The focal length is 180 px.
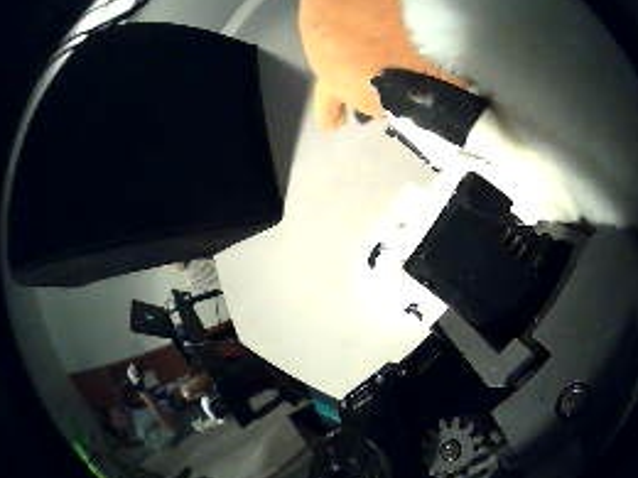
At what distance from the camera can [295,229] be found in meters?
0.172

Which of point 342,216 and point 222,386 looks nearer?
point 342,216

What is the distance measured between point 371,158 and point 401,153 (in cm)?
2.0

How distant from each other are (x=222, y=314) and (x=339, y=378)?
277.3 centimetres

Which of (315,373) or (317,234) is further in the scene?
(315,373)

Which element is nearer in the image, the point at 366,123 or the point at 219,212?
the point at 366,123

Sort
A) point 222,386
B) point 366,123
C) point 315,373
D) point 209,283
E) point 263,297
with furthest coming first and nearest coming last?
point 209,283 → point 222,386 → point 263,297 → point 315,373 → point 366,123

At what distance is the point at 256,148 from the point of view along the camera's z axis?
0.168 meters

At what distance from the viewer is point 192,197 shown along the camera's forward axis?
123mm

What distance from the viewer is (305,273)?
0.570ft

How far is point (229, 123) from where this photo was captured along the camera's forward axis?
14.9 centimetres

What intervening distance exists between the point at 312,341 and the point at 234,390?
2.467 ft

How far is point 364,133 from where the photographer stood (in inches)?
4.32

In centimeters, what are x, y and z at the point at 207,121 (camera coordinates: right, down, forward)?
(-10.2, -10.3, 13.3)

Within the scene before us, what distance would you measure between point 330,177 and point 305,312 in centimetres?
13.5

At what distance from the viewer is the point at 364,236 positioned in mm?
124

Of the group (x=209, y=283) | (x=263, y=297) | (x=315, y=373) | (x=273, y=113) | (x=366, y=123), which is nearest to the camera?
(x=366, y=123)

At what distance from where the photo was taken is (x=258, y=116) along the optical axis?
6.87 inches

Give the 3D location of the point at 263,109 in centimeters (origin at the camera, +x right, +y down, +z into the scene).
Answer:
(-6.6, -14.7, 18.0)

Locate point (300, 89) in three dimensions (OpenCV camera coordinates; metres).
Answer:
(-0.020, -0.137, 0.140)

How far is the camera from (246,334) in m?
0.330

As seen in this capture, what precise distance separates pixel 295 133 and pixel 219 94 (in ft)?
0.310
